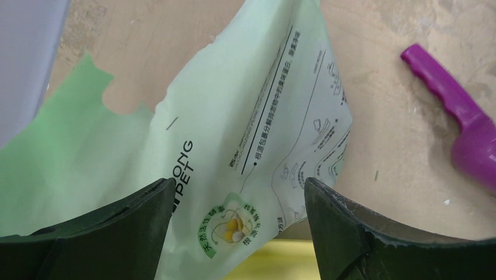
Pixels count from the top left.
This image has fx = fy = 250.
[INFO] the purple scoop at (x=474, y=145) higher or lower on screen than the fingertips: Higher
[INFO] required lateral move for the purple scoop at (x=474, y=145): Right
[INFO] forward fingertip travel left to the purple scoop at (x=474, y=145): 0.080 metres
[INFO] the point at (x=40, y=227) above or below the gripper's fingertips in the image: Below
